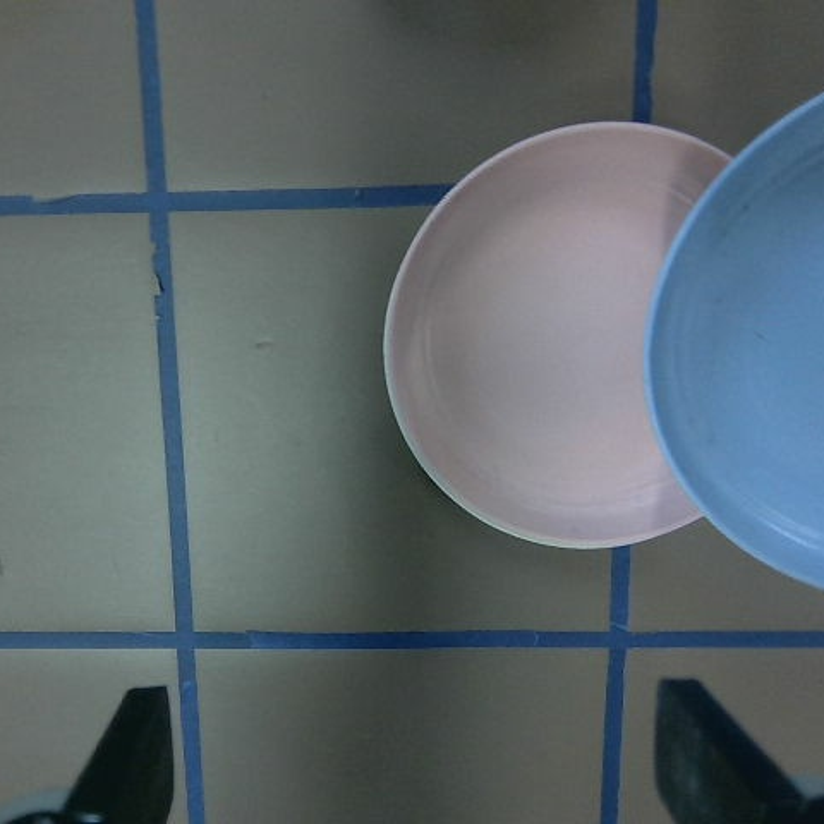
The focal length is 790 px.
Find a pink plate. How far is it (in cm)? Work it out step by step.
Position in the image: (533, 344)
Edges: (532, 542), (566, 127)
Size in pixels = sqrt((566 - 532)**2 + (542 - 127)**2) = 416 px
Real size ~ 20.4 cm
Depth = focal length * real size / size in pixels = 790 * 20.4 / 416 = 38.7 cm
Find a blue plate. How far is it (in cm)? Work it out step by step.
Position in the image: (799, 344)
Edges: (768, 129), (768, 563)
Size in pixels = 563 - 129 = 434 px
Real size ~ 18.3 cm
Depth = focal length * real size / size in pixels = 790 * 18.3 / 434 = 33.3 cm
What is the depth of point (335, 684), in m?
0.457
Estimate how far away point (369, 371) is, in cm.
42.4
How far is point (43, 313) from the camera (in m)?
0.424
